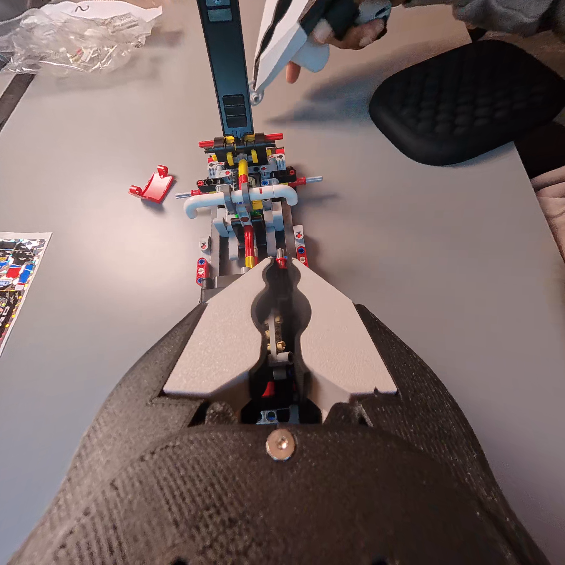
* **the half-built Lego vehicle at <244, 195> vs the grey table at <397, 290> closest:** The half-built Lego vehicle
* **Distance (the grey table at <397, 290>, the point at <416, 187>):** 0.107 meters
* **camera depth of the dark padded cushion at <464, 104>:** 0.229 meters
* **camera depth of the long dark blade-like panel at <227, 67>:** 0.155 meters
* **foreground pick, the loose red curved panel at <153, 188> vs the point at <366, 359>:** The point at <366, 359>
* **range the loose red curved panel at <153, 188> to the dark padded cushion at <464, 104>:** 0.318 meters
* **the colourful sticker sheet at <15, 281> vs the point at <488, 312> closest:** The point at <488, 312>
